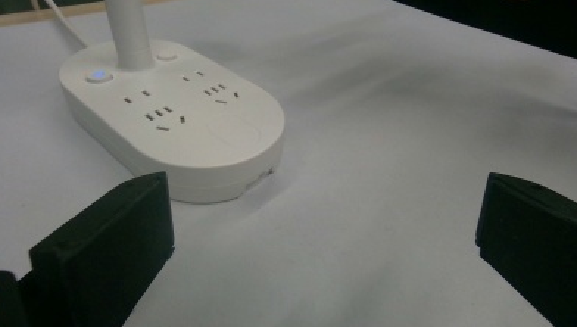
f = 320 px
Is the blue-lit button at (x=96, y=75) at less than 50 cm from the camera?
yep
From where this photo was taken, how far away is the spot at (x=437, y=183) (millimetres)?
226 mm
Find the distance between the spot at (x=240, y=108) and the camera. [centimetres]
21.2 cm
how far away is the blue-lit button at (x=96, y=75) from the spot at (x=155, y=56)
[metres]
0.048 m
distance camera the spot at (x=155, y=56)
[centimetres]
25.1 cm
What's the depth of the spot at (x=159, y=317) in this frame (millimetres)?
141 mm
